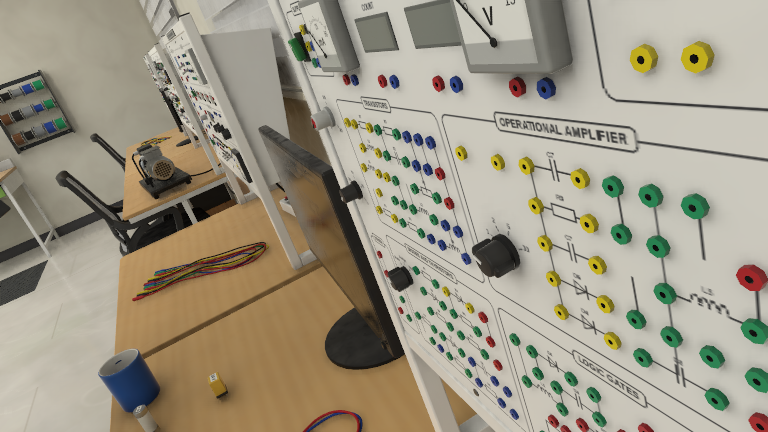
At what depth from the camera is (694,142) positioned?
16.7 cm

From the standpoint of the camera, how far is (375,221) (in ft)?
1.716

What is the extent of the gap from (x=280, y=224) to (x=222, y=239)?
1.714 feet

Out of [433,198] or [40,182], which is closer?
[433,198]

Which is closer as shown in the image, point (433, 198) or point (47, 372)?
point (433, 198)

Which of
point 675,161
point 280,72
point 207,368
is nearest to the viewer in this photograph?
point 675,161

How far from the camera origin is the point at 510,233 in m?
0.296

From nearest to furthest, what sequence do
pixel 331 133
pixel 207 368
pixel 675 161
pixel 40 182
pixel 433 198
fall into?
pixel 675 161
pixel 433 198
pixel 331 133
pixel 207 368
pixel 40 182

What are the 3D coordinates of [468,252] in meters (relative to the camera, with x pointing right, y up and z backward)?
(0.056, -0.024, -0.358)

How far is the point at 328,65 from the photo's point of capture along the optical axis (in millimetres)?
401

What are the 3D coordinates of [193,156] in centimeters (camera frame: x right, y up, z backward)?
(-116.0, 36.2, -331.0)

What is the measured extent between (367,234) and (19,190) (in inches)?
248.88

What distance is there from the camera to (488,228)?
317mm

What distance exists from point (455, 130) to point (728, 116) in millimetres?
158

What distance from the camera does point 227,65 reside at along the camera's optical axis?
121.1cm

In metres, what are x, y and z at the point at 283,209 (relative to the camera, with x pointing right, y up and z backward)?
(-0.337, 0.022, -1.825)

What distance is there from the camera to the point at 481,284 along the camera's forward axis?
1.191ft

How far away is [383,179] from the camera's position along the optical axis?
1.461ft

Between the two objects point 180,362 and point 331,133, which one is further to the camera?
point 180,362

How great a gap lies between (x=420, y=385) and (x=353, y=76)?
16.29 inches

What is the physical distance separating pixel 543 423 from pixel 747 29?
30.6cm

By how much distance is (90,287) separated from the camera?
4.099 metres

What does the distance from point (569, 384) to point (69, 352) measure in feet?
11.659
